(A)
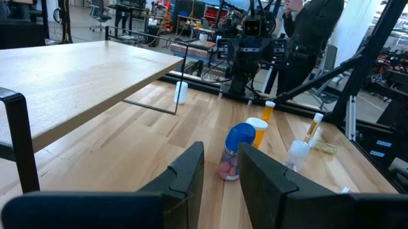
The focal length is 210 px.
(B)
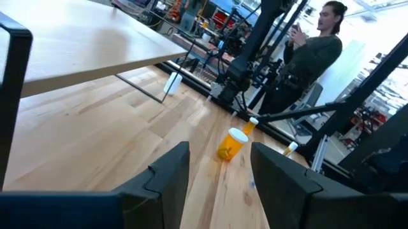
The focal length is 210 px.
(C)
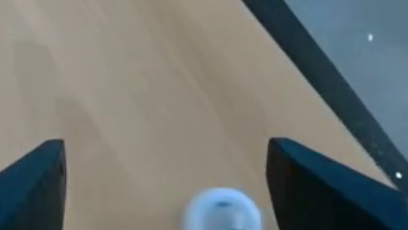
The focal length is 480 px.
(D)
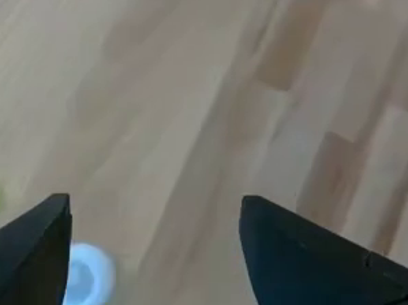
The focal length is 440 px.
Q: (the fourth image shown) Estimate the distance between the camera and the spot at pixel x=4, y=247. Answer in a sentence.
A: It's about 7.1 cm away.
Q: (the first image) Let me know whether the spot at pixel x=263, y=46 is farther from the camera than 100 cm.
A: Nope
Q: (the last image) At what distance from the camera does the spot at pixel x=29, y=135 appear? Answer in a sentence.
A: The depth is 25.7 cm.
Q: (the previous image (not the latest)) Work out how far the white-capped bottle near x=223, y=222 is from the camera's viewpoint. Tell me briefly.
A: Close to 21.2 cm.
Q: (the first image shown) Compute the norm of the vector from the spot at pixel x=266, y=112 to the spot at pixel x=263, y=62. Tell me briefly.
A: Roughly 14.5 cm.
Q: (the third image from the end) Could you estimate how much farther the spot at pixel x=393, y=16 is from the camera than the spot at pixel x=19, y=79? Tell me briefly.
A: Around 332.9 cm, I think.
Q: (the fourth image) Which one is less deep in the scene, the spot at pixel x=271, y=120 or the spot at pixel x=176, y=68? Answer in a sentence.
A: The closer one is the spot at pixel x=176, y=68.
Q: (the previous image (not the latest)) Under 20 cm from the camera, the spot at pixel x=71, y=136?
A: Nope
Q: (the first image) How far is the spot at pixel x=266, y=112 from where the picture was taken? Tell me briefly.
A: 60.8 cm, roughly.
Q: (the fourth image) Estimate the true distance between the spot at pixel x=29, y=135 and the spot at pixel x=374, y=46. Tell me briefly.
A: Roughly 35.4 cm in a straight line.
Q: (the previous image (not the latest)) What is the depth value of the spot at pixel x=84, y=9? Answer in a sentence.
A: The depth is 28.9 cm.
